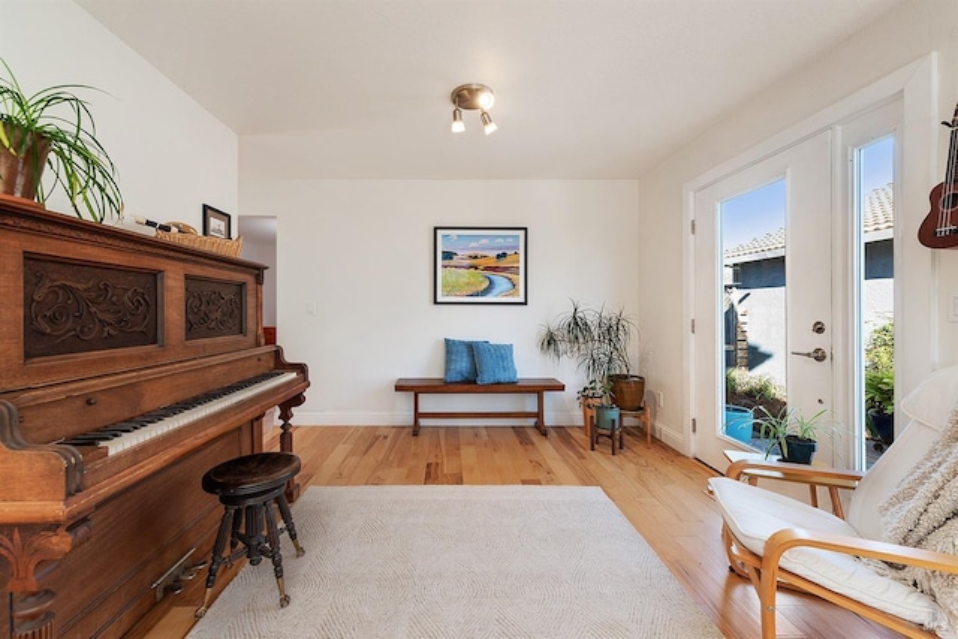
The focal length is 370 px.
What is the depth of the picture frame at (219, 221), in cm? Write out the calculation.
Opposite edges: (203, 203), (232, 238)
Actual size ≈ 29.5 cm
Size in pixels = √((232 − 203)² + (238 − 203)²) = 45 px
Distance = focal length × actual size / size in pixels = 370 × 29.5 / 45 = 242.6 cm
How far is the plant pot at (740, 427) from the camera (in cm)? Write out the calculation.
Opposite edges: (739, 406), (739, 441)
Actual size ≈ 24.0 cm
Size in pixels = 441 − 406 = 35 px
Distance = focal length × actual size / size in pixels = 370 × 24.0 / 35 = 253.7 cm
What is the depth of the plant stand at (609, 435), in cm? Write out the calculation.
Opposite edges: (593, 416), (593, 450)
Actual size ≈ 28.9 cm
Size in pixels = 450 − 416 = 34 px
Distance = focal length × actual size / size in pixels = 370 × 28.9 / 34 = 314.5 cm
